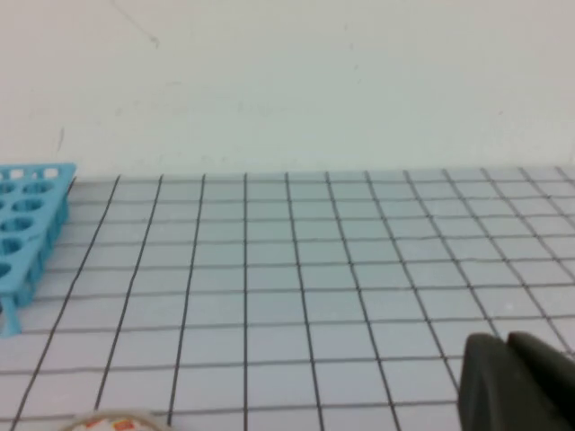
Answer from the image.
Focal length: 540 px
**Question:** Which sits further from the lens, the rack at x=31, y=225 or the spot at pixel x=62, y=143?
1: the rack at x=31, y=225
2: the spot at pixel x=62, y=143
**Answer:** 2: the spot at pixel x=62, y=143

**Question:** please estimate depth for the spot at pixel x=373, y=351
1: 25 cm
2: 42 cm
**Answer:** 2: 42 cm

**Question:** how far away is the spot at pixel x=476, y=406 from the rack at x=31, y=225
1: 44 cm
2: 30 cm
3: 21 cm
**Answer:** 1: 44 cm

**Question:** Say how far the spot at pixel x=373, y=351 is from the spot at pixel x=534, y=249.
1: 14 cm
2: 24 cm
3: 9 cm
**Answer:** 2: 24 cm

